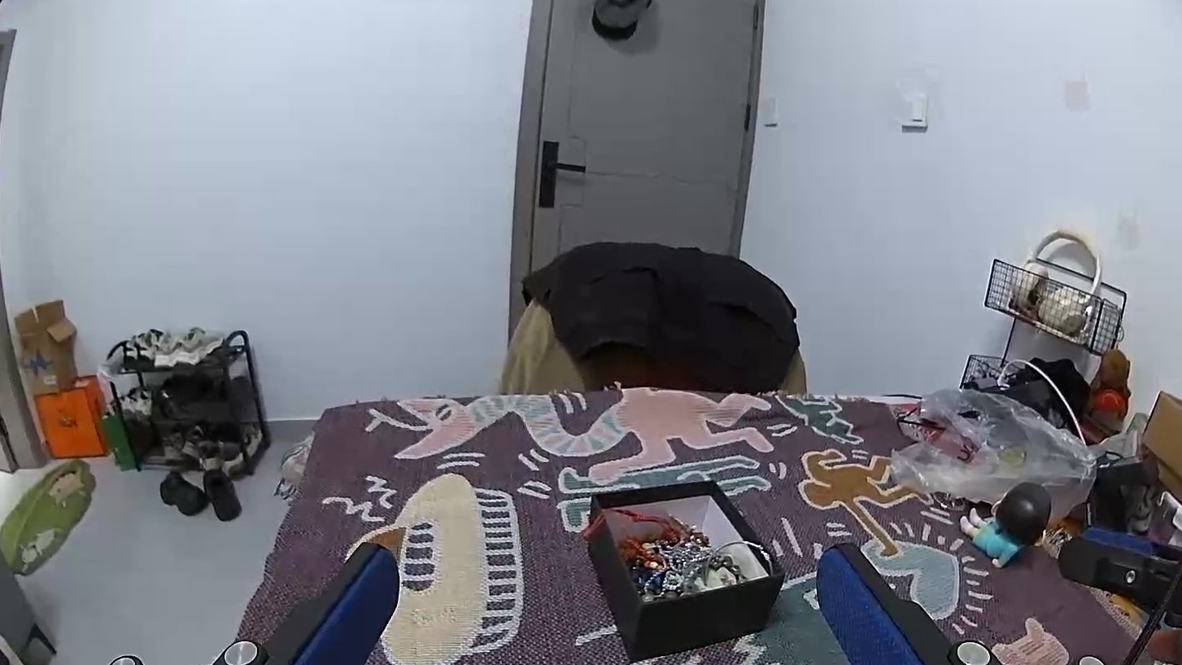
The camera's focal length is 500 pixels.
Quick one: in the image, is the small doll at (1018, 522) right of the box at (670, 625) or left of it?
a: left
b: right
b: right
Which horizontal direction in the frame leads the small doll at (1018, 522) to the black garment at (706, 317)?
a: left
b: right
a: left
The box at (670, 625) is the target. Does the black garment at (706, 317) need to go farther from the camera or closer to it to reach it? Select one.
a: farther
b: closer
b: closer
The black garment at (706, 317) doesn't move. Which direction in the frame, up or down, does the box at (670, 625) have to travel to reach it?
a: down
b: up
b: up
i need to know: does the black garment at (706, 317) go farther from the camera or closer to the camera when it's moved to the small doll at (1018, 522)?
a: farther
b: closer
b: closer
